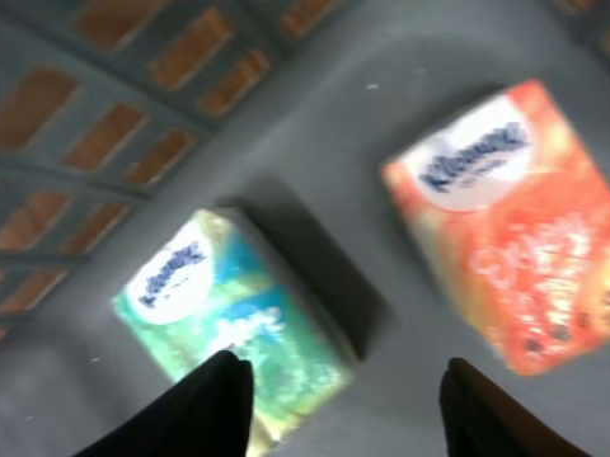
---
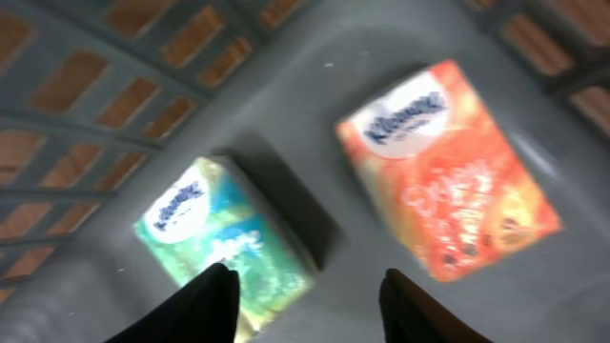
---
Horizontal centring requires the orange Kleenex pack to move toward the left.
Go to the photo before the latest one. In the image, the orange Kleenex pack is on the right.
